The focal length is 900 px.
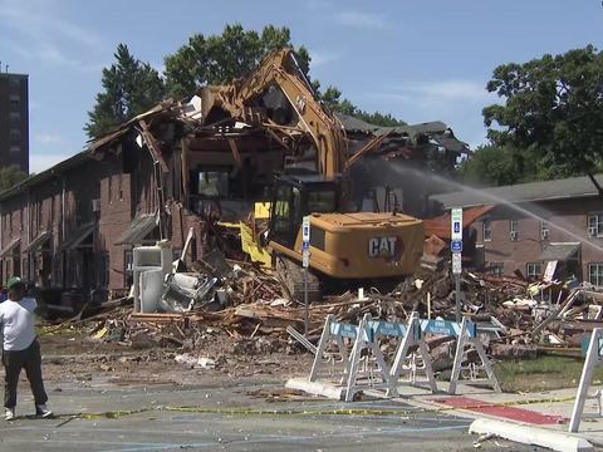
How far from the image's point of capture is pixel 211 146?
101ft

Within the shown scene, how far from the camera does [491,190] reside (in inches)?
2399

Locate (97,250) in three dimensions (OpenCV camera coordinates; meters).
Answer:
(-9.42, 1.13, 41.50)

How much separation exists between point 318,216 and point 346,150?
3765 millimetres

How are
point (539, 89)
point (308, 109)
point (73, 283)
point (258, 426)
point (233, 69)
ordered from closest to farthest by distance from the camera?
point (258, 426) < point (308, 109) < point (539, 89) < point (73, 283) < point (233, 69)

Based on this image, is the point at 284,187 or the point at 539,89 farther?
the point at 539,89

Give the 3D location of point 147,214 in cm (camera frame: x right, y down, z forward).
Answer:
(-592, -46, 3463)

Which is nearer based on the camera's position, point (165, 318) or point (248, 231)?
point (165, 318)

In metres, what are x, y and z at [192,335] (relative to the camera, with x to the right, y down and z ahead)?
(-2.40, 2.43, 19.91)

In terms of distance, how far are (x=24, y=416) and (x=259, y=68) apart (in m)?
17.6

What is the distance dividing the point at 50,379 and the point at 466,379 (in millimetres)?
7115

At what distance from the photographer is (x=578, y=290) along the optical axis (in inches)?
877

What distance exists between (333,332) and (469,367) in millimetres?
2375

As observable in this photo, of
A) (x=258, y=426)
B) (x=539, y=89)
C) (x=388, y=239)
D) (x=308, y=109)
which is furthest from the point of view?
(x=539, y=89)

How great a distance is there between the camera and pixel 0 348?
11035mm

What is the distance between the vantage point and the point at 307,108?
24.9m

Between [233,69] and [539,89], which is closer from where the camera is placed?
[539,89]

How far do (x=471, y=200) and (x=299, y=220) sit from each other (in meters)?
36.4

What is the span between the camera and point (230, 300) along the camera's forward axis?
2253cm

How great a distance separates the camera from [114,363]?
17.9 meters

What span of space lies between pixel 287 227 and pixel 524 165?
24.1 metres

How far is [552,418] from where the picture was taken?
10060 mm

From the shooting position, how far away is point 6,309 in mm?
10928
